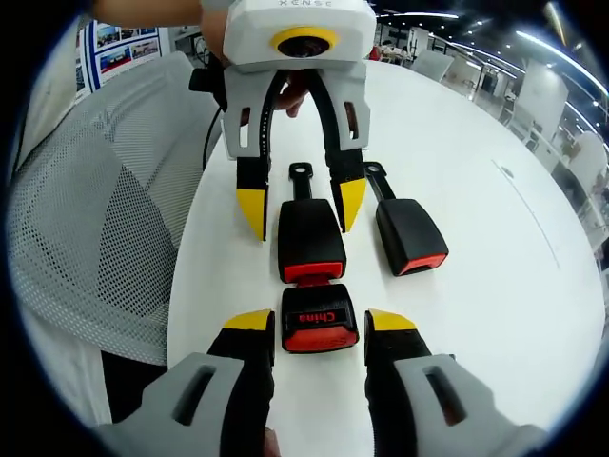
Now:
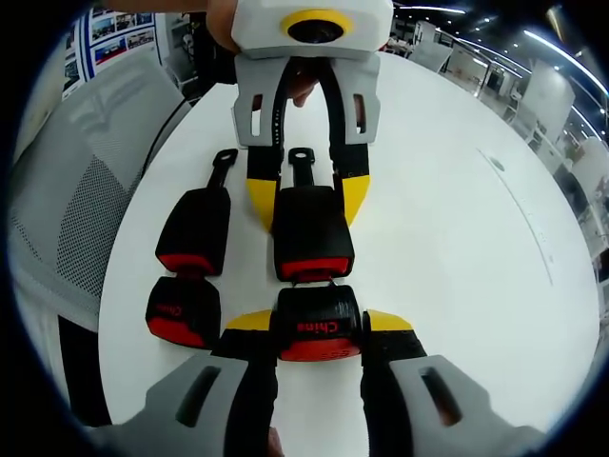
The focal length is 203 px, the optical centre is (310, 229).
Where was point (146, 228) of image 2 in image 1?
[226, 237]
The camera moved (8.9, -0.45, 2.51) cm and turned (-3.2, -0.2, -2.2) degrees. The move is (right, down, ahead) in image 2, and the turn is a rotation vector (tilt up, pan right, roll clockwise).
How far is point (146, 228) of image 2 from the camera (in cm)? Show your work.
In image 1: (226, 237)
Lens distortion: too large to triangulate
Depth ≈ 15.8 cm
